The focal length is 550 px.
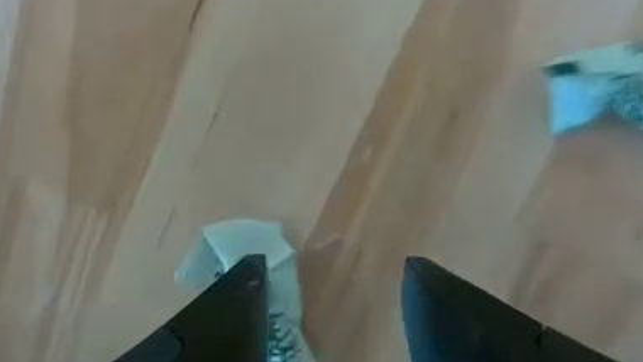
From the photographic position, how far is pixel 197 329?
0.072m

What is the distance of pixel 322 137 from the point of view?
13.0 cm

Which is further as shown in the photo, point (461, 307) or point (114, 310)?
point (114, 310)

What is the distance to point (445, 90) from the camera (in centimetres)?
13.0

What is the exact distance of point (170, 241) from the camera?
134 mm

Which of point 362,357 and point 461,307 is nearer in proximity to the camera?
point 461,307

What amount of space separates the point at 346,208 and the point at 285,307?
0.095ft

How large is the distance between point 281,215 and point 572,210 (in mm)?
72

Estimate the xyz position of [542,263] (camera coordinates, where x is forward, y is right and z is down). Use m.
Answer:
(0.143, 0.056, 0.021)

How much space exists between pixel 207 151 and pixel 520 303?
0.294 feet

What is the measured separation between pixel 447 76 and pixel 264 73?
42mm

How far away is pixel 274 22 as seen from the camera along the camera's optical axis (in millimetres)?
123

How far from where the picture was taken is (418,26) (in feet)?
0.411

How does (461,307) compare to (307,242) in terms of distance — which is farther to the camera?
(307,242)

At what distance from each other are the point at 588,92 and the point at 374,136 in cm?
5.0

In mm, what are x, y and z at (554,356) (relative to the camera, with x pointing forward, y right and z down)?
(68, 28, 21)

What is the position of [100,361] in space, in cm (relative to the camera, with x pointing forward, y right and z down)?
(14.1, -5.9, 4.8)

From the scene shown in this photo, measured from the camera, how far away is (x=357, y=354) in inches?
5.76

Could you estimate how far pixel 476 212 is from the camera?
13.8 cm

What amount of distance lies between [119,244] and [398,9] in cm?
8.7

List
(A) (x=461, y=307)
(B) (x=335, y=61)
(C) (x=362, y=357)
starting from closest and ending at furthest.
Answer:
(A) (x=461, y=307)
(B) (x=335, y=61)
(C) (x=362, y=357)

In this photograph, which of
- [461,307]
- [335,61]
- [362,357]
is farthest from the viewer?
[362,357]

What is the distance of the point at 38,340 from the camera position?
0.138m
